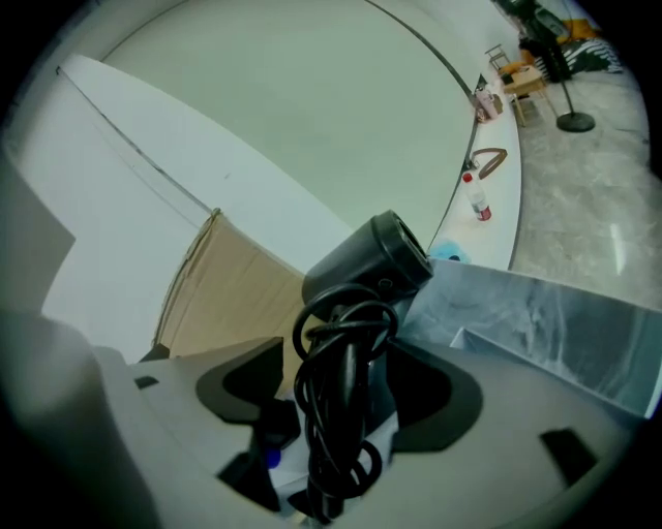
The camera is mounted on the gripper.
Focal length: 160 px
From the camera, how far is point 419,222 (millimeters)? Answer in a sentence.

The z-distance from the camera to point 419,222 is 470 mm.

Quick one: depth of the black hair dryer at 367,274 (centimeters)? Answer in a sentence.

The depth of the black hair dryer at 367,274 is 11.7 cm.

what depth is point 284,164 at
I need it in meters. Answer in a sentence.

Measured from the camera, point 284,164 is 0.318 m away.

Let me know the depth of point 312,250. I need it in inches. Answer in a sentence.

In this image, the depth of point 312,250 is roughly 7.4 in.

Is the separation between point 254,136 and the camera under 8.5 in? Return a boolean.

False

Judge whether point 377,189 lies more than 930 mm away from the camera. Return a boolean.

False

